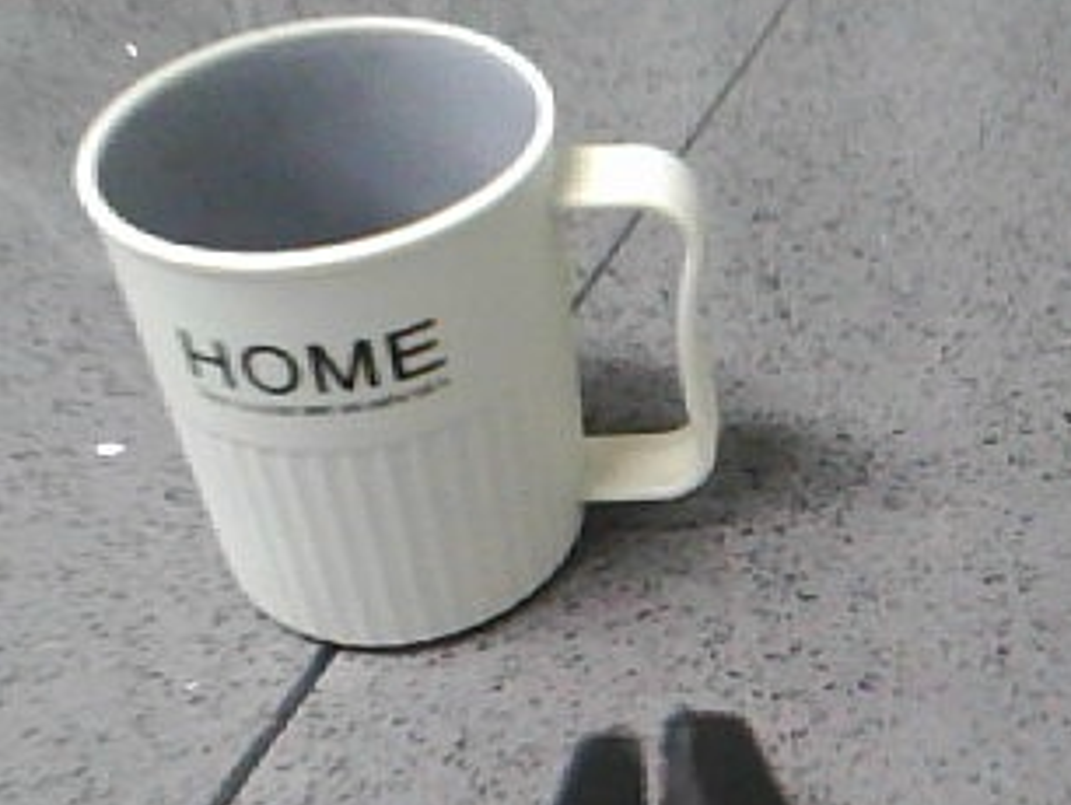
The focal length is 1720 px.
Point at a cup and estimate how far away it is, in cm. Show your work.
Position in the image: (323, 201)
Endpoints: (317, 21), (544, 579)
Apparent span = √((544 - 317)² + (579 - 21)²) = 602 px
Actual span ≈ 11.5 cm
Distance = focal length × actual span / apparent span = 1720 × 11.5 / 602 = 32.9 cm
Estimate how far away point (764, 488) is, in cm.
36.5
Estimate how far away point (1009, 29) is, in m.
0.504
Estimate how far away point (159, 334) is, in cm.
29.3
